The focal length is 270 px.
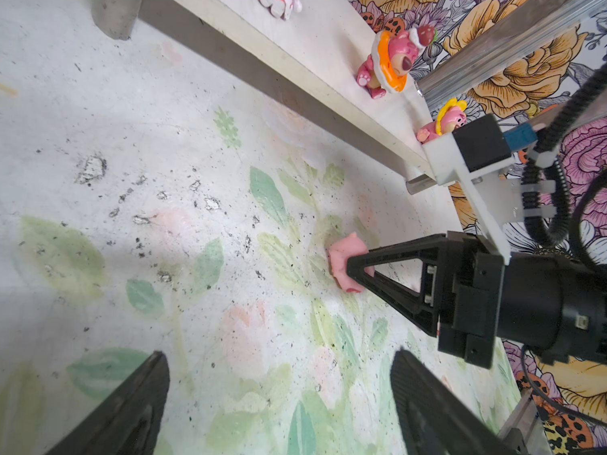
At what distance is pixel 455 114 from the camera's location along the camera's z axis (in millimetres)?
353

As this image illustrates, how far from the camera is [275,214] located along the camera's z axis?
0.226m

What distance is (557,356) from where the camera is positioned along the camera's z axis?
0.610 feet

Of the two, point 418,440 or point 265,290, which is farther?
point 265,290

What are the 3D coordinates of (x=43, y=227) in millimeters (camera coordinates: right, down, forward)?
(-117, 0, 113)

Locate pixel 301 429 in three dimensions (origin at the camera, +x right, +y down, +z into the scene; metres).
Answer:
(-0.003, 0.124, 0.184)

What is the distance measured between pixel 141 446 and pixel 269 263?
5.26 inches

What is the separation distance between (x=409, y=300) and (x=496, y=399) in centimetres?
39.8

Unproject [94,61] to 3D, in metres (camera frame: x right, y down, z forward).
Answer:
(-0.126, -0.094, 0.150)

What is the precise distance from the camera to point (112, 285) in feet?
0.417

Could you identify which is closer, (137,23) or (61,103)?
(61,103)

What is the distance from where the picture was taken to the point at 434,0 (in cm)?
59.0

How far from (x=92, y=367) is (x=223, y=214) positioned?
0.342 feet

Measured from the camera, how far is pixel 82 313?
116 millimetres

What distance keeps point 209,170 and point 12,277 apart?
4.55 inches

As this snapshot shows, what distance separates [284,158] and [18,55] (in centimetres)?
18.5

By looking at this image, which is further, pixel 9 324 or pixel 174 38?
pixel 174 38

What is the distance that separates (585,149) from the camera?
629 mm

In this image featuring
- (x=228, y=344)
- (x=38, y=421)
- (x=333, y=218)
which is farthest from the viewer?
(x=333, y=218)

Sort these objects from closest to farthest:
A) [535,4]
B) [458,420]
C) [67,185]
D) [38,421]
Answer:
1. [458,420]
2. [38,421]
3. [67,185]
4. [535,4]

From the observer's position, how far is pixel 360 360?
251mm

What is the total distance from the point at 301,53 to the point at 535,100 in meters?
0.772

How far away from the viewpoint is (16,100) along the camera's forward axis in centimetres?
11.7
